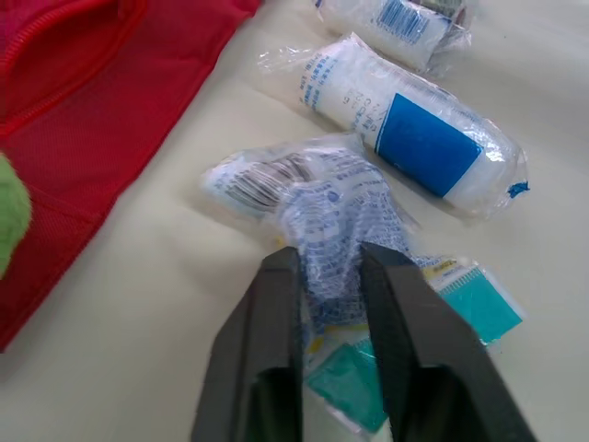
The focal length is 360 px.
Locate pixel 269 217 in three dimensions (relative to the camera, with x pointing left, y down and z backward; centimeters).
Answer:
(0.9, -0.1, -11.3)

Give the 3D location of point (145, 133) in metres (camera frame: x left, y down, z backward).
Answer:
(0.056, -0.032, -0.133)

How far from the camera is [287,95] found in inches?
6.40

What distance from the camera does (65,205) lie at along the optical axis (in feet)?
0.366

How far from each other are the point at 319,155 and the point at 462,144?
57 millimetres

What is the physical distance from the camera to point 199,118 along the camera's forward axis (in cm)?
14.4

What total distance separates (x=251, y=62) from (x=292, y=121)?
4.0 centimetres

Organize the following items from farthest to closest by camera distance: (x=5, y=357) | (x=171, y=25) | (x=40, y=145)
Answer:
(x=171, y=25)
(x=40, y=145)
(x=5, y=357)

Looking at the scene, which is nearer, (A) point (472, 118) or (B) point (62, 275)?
(B) point (62, 275)

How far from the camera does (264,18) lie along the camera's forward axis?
187mm

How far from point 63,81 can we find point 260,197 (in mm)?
89

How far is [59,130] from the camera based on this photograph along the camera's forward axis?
12.4 centimetres

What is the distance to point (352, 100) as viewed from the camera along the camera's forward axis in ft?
0.495

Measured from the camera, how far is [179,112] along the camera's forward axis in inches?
5.62

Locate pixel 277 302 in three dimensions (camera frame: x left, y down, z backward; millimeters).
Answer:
(4, 16, -69)

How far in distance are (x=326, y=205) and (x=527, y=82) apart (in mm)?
191

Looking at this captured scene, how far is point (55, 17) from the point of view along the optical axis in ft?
0.416

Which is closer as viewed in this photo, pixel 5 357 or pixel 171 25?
pixel 5 357

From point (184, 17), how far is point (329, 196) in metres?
0.117

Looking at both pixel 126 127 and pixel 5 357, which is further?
pixel 126 127

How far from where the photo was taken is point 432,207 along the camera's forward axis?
0.143 metres

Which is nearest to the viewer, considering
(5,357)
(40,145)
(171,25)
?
(5,357)

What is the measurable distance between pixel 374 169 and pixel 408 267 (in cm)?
5.0
